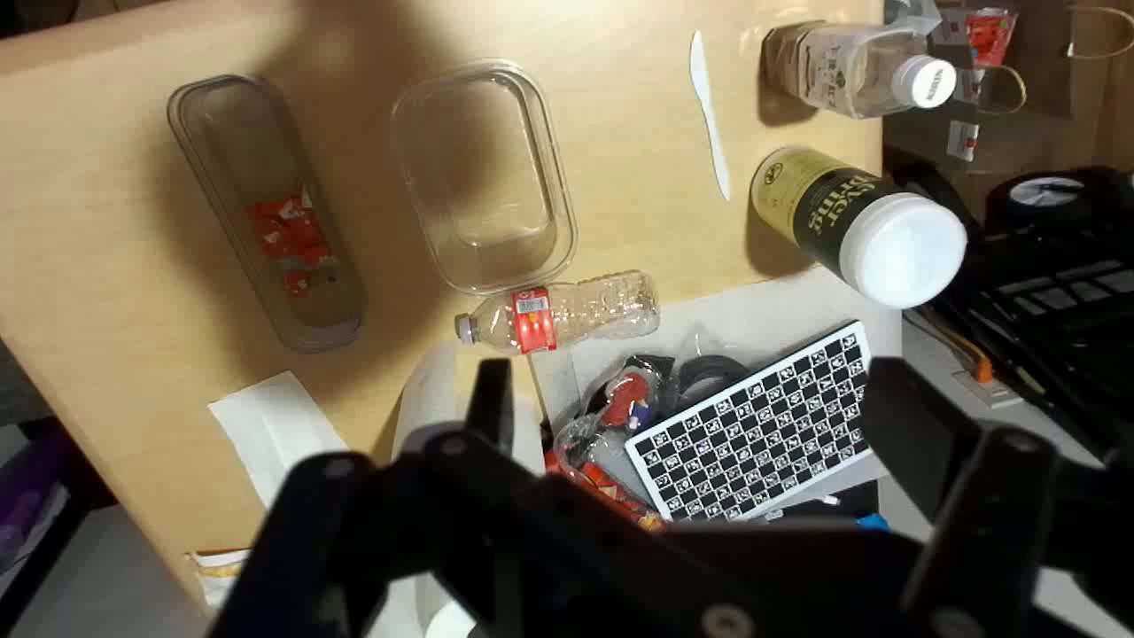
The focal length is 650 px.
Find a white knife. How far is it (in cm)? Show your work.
Location: (710, 115)
Edges: (692, 38), (724, 198)
Size in pixels = sqrt((724 - 692)**2 + (198 - 38)**2) = 163 px
True size ~ 15.6 cm
Depth = focal length * true size / size in pixels = 650 * 15.6 / 163 = 62.2 cm
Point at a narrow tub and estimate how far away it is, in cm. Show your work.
Location: (231, 147)
Edges: (209, 79), (344, 344)
Size in pixels = sqrt((344 - 209)**2 + (344 - 79)**2) = 297 px
True size ~ 27.0 cm
Depth = focal length * true size / size in pixels = 650 * 27.0 / 297 = 59.1 cm
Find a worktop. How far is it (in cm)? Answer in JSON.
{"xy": [621, 150], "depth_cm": 62.8}
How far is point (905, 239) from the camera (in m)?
0.473
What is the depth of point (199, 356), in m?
0.666
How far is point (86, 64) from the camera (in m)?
0.539
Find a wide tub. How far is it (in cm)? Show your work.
Location: (487, 177)
Edges: (455, 71), (511, 288)
Size in pixels = sqrt((511 - 455)**2 + (288 - 71)**2) = 224 px
True size ~ 21.4 cm
Depth = focal length * true size / size in pixels = 650 * 21.4 / 224 = 62.1 cm
